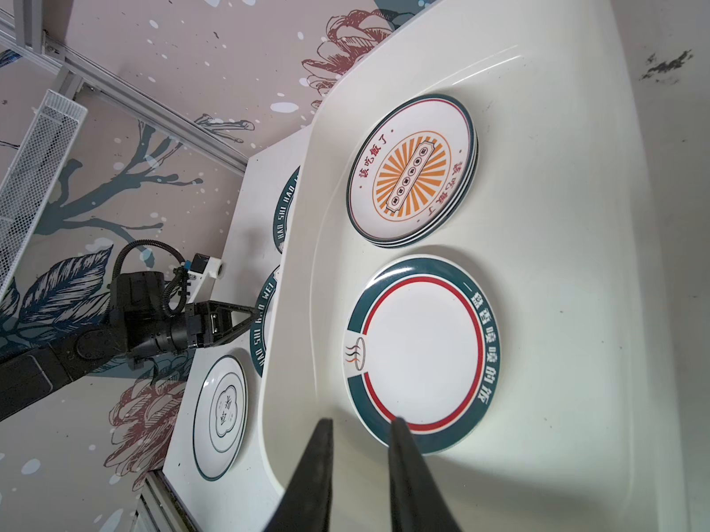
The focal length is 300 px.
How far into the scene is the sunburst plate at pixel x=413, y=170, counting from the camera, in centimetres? It's about 36 centimetres away.
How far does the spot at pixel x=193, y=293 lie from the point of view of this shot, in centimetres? About 49 centimetres from the camera.
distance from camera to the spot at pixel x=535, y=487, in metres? It's 0.22 metres away.
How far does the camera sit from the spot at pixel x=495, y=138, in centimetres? It's 32 centimetres away.
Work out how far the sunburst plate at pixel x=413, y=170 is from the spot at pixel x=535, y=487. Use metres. ~0.30 metres
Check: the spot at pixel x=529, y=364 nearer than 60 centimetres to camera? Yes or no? Yes.
